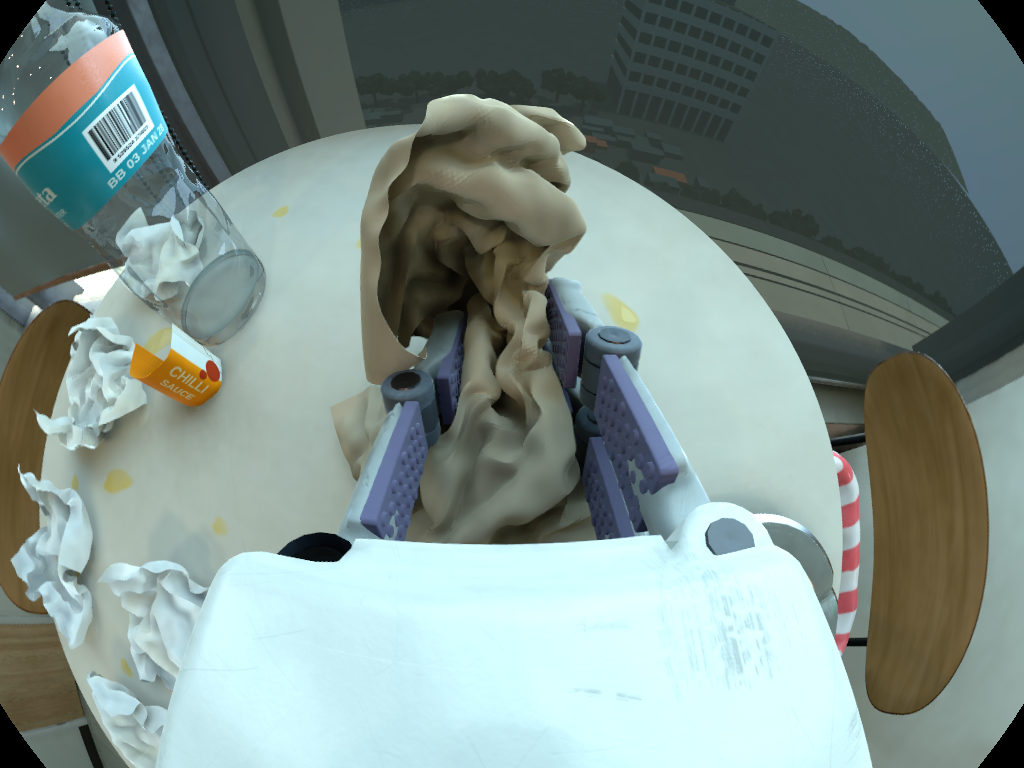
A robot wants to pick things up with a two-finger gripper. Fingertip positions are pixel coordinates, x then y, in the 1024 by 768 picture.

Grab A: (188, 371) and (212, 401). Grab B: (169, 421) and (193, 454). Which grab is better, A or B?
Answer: A

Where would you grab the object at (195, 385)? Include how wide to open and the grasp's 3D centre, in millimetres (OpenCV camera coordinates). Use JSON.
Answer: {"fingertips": [[171, 450], [241, 317]], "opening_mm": 79, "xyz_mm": [-156, -1, 138]}

